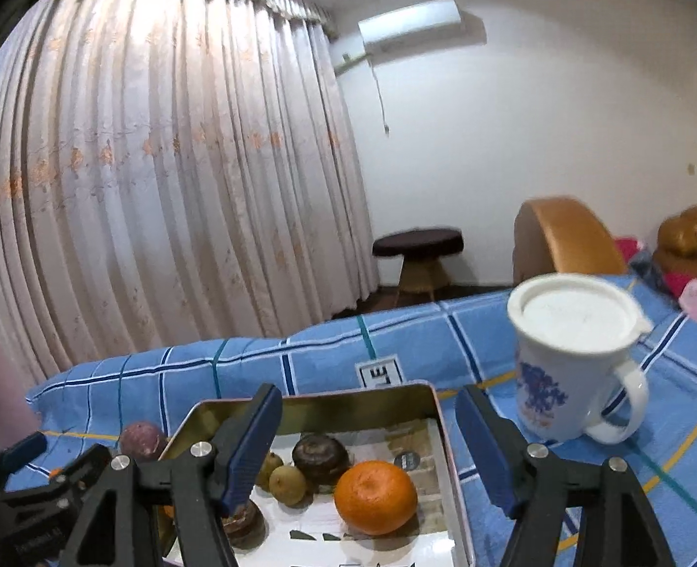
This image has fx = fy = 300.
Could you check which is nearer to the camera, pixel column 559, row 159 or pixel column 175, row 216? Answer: pixel column 175, row 216
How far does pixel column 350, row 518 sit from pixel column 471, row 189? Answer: about 232.8 centimeters
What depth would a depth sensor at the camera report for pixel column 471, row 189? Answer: about 208.6 centimeters
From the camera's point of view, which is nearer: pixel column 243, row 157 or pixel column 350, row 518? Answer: pixel column 350, row 518
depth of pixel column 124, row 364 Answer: about 29.9 centimeters
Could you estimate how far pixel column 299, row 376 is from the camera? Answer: about 25.5 centimeters
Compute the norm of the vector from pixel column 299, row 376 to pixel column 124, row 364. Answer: about 25.1 centimeters
